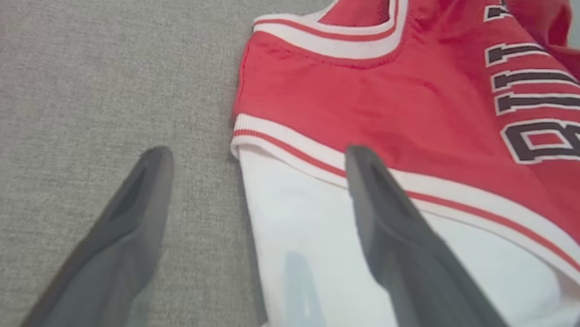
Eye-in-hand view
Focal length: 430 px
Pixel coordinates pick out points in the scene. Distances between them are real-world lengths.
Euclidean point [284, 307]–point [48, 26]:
14.9 cm
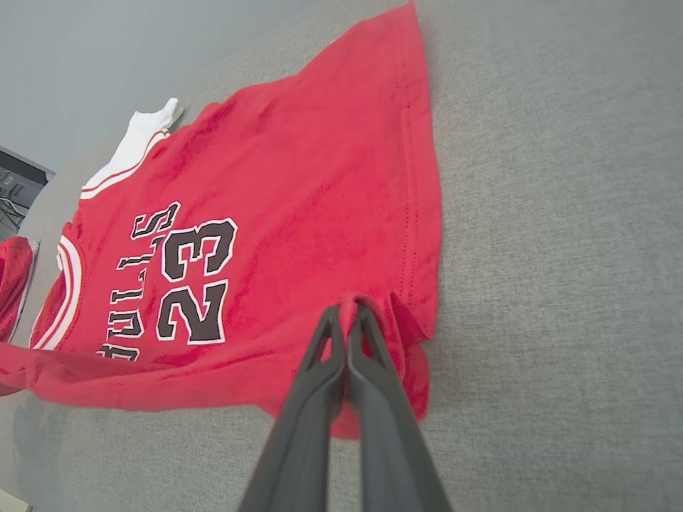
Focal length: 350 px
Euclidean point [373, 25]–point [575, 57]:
11.5 cm
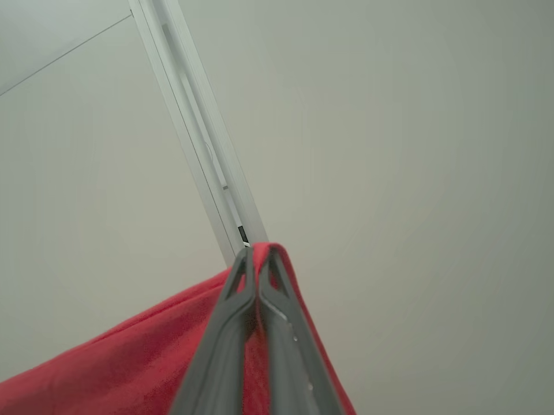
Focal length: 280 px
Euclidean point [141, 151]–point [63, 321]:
33.0 cm
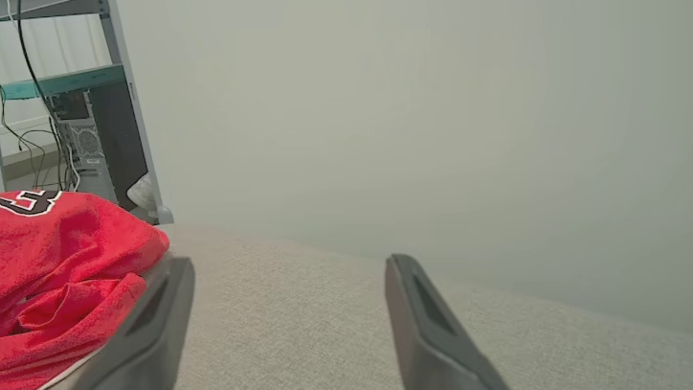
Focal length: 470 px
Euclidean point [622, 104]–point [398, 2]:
26.4 cm
